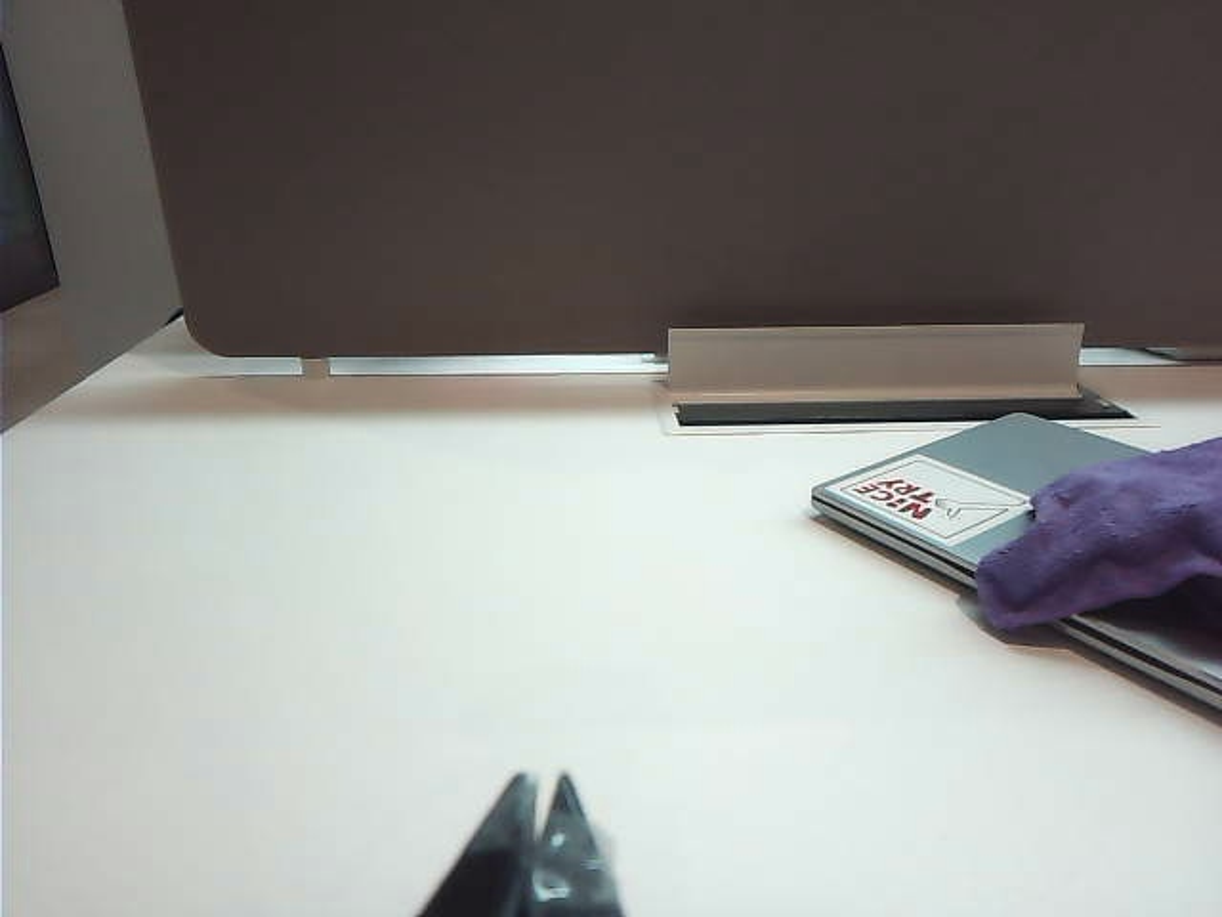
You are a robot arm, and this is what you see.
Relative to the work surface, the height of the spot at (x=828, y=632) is 0.000 meters.
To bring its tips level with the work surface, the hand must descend 0.176 meters.
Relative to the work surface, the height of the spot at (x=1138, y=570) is 0.043 meters.
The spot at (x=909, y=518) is 0.019 meters above the work surface.
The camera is 0.249 meters above the work surface.
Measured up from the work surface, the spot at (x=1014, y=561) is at 0.033 meters.
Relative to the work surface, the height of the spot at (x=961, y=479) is 0.020 meters.
